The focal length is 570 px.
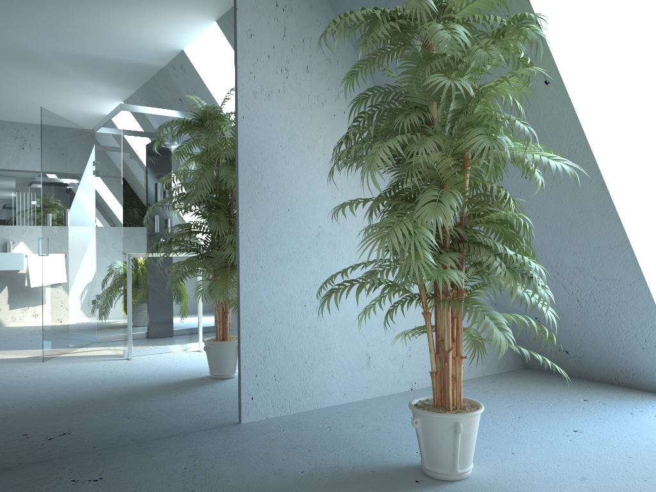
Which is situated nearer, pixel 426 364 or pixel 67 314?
pixel 67 314

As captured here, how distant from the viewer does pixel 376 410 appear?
3048 mm

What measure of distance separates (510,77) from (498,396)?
2.03m

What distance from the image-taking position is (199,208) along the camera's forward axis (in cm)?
275

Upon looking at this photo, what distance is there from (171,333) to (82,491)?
0.79 metres

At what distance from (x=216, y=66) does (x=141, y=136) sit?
0.53 m

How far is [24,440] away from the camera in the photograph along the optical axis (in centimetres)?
232

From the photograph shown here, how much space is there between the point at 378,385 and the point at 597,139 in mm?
1767

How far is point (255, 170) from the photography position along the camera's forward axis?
9.54 ft

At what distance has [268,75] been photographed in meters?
2.96

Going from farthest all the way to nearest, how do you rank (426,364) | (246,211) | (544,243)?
1. (426,364)
2. (544,243)
3. (246,211)

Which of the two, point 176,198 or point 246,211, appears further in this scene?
point 246,211

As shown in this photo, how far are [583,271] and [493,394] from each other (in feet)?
2.90

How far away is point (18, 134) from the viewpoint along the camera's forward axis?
2.33 m

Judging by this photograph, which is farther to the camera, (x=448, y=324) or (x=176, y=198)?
(x=176, y=198)

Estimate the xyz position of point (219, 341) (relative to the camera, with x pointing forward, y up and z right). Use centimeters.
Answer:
(280, -47, -54)

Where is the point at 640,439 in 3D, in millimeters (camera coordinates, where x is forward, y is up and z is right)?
(2535, -862, 1393)

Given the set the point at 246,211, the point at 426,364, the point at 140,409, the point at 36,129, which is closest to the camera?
the point at 36,129

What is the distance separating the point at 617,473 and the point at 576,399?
1.11 metres

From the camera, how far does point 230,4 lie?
286cm

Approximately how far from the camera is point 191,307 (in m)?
2.72

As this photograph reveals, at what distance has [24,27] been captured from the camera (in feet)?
7.69

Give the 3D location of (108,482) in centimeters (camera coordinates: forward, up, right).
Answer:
(213, -89, -82)
